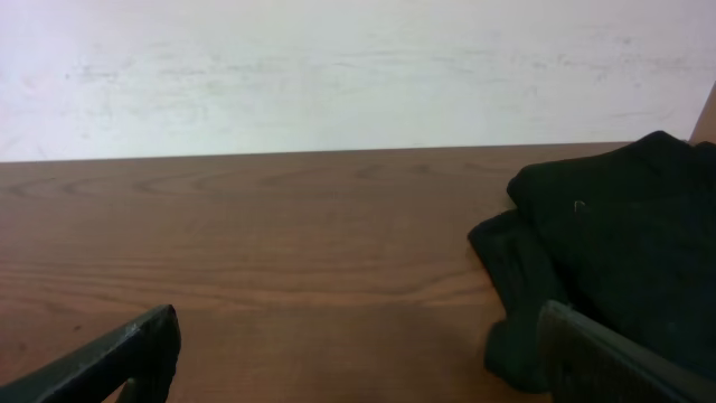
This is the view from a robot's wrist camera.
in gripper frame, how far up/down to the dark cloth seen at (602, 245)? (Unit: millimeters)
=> Go 81 millimeters down.
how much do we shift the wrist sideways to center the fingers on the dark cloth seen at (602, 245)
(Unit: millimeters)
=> 196 millimeters right, more or less.
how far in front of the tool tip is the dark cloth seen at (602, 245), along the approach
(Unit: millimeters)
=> About 175 millimeters.
